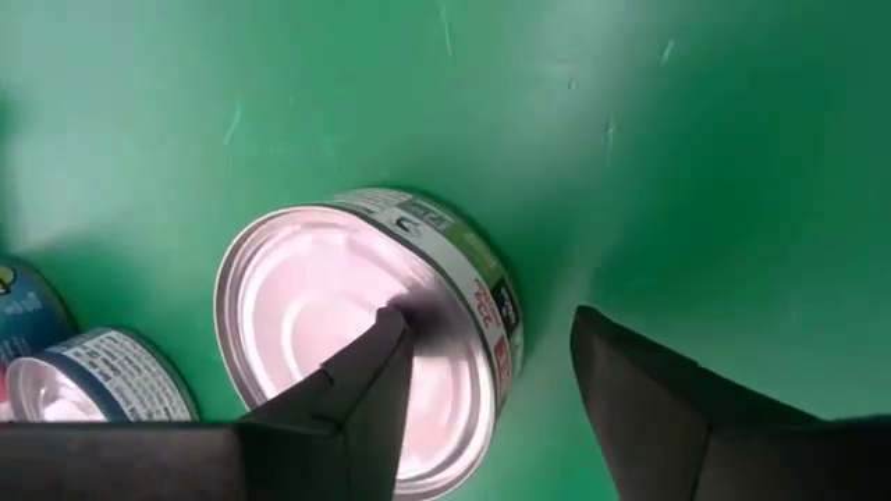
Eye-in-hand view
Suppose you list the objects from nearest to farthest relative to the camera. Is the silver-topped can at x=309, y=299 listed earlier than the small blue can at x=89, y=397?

Yes

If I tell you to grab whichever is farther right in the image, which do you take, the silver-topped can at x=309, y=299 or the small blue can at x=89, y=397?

The silver-topped can

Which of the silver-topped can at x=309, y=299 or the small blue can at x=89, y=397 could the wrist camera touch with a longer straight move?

The small blue can

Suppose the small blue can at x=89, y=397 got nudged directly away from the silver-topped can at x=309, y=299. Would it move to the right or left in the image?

Left

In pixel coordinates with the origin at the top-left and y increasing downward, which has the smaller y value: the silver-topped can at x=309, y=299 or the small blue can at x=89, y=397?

The silver-topped can

